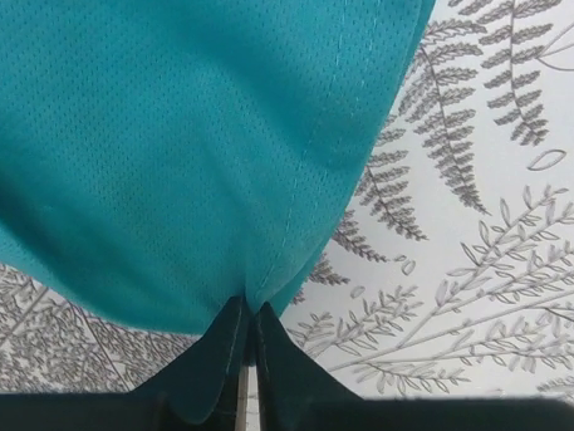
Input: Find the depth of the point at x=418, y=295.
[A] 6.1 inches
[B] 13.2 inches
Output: [A]
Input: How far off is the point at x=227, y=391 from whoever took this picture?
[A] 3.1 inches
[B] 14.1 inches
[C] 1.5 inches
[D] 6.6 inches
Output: [A]
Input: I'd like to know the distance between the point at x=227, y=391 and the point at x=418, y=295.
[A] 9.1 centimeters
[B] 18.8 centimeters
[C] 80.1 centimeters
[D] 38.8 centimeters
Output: [A]
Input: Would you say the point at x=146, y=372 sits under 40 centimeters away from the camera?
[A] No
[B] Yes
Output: [B]
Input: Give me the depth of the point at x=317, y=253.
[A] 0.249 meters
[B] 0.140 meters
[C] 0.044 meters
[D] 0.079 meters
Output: [B]
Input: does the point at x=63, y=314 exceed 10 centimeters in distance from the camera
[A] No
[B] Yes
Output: [B]
